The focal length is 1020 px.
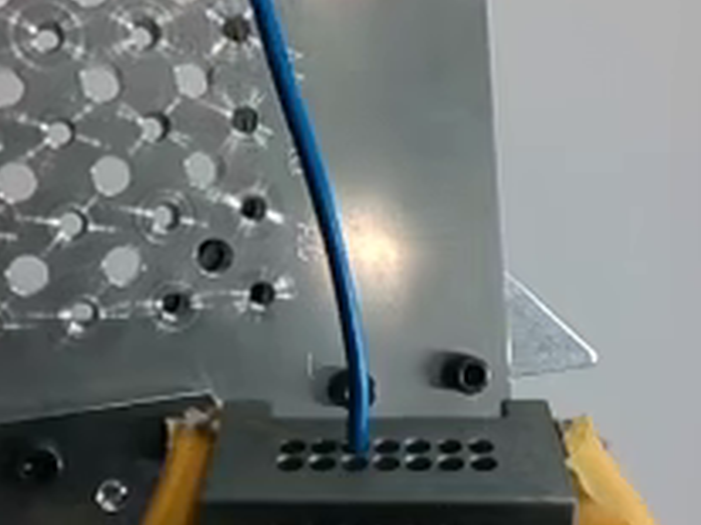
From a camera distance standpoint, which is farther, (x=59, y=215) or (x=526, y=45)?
(x=526, y=45)

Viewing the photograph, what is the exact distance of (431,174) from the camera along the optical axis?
247mm

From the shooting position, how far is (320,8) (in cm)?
23.7

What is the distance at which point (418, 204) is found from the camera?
247 millimetres

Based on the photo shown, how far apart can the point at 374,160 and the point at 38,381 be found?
0.299 ft

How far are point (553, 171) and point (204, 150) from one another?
101 millimetres

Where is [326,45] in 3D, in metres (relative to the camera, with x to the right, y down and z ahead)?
(-0.005, -0.050, 0.238)

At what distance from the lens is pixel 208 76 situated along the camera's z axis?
23.1cm

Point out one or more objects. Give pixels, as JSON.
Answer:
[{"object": "cable", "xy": [323, 201]}]

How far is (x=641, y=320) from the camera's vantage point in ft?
0.96

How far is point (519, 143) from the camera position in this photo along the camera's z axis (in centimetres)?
27.7

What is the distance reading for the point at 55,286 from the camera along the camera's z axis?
0.22 meters

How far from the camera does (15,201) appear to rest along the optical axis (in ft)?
0.72

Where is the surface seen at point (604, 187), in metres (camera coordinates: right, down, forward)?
(0.071, -0.021, 0.286)

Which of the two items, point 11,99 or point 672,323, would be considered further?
point 672,323

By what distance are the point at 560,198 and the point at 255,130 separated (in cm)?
9.3

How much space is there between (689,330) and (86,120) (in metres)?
0.18

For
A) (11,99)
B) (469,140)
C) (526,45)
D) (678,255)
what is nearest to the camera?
(11,99)
